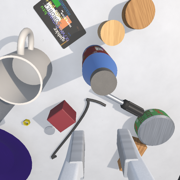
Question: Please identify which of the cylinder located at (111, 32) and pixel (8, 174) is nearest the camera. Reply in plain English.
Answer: Weighing the cylinder located at (111, 32) against pixel (8, 174) for camera distance, the nearer is the cylinder located at (111, 32).

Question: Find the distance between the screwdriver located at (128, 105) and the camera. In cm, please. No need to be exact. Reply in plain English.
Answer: From where the picture was taken, the screwdriver located at (128, 105) is about 33 centimeters away.

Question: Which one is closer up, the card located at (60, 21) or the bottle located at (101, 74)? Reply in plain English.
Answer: Of the card located at (60, 21) and the bottle located at (101, 74), the one in front from the camera's view is the bottle.

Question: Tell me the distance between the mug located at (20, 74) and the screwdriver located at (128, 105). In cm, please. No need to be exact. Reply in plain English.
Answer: Straight-line distance, the mug located at (20, 74) to the screwdriver located at (128, 105): 23 centimeters.

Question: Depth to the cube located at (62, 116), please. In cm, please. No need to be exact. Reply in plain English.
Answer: Relative to the camera, the cube located at (62, 116) sits at a depth of 31 centimeters.

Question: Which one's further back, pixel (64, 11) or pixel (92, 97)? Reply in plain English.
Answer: When pixel (64, 11) and pixel (92, 97) are compared by camera distance, the farther is pixel (92, 97).

